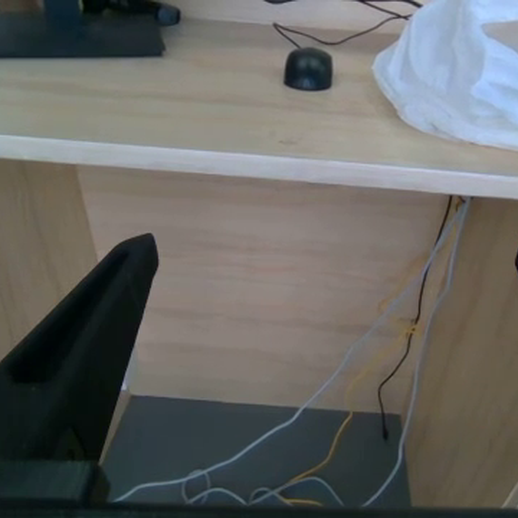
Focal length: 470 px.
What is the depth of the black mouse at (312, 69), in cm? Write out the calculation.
Real size: about 5.0 cm
Edges: (285, 69), (331, 69)
Size in the image = 331 - 285 = 46 px
Depth = focal length * real size / size in the image = 470 * 5.0 / 46 = 51.1 cm
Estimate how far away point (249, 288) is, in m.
1.112
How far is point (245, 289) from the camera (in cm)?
111.7
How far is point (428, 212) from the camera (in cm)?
95.1
